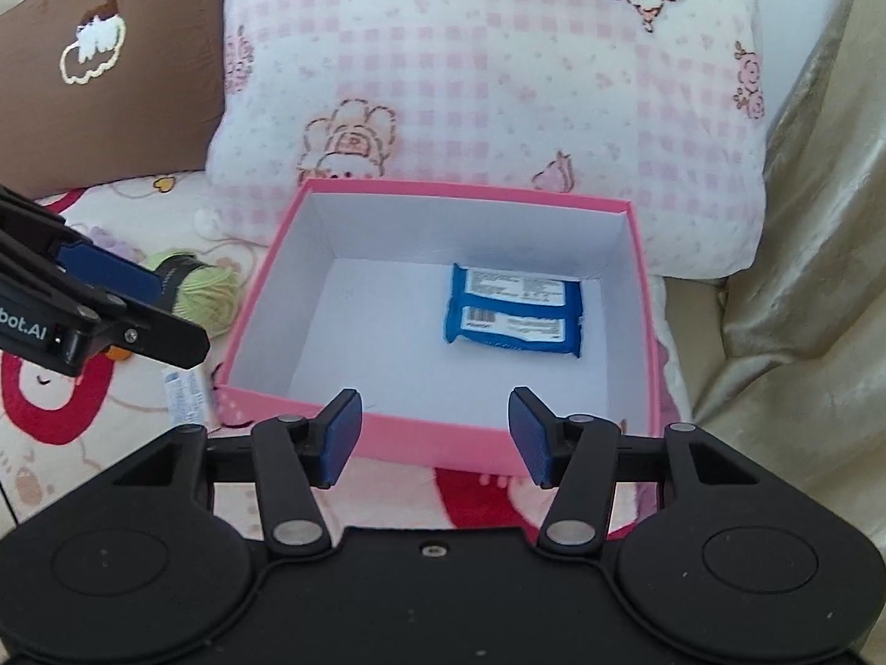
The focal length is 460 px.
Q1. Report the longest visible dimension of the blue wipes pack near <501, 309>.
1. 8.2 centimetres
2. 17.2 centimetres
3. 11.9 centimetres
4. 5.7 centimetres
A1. 3

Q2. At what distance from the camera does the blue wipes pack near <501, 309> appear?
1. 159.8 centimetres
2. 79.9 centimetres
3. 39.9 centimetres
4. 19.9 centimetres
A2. 3

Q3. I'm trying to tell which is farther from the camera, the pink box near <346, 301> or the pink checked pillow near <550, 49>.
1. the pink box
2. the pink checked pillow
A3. 1

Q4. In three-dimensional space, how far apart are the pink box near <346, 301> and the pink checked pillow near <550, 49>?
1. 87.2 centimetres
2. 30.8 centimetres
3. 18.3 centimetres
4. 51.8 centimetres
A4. 2

